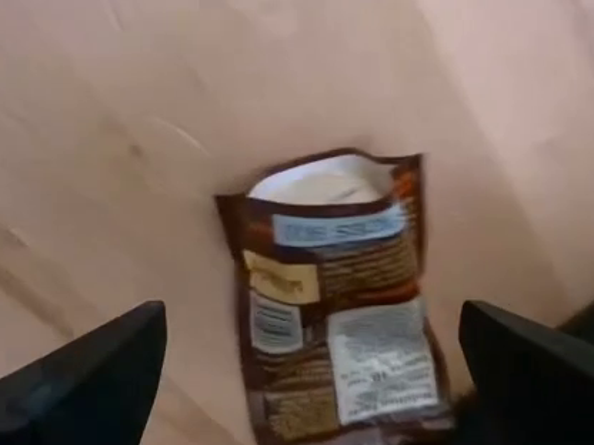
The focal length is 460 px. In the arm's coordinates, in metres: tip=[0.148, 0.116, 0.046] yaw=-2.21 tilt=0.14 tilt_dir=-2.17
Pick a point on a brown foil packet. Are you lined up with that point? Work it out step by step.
Brown foil packet: pixel (326, 230)
Where the gripper would land: (297, 257)
Offset right in the image ≈ 0.009 m
Offset up in the image ≈ 0.009 m
Image right, in the arm's axes = (cos(yaw), sin(yaw)) = (cos(-2.21), sin(-2.21)) = (-0.597, -0.803)
Image up, in the arm's axes = (-sin(yaw), cos(yaw)) = (0.803, -0.597)
Move = offset right * image right + offset up * image up = 0.009 * (-0.597, -0.803) + 0.009 * (0.803, -0.597) = (0.002, -0.013) m
New position = tip + move = (0.148, 0.116) + (0.002, -0.013) = (0.150, 0.103) m
Length of the move = sqrt(0.002^2 + (-0.013)^2) = 0.013 m
Lined up (within 0.02 m)? 0.013 < 0.02, so yes
